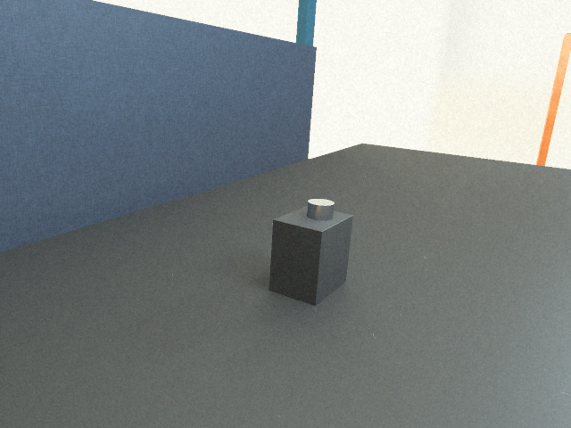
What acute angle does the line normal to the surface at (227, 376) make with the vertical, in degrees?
0

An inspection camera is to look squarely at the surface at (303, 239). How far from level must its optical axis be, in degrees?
0

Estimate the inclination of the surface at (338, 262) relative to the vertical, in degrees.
0

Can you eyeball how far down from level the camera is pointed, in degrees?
17

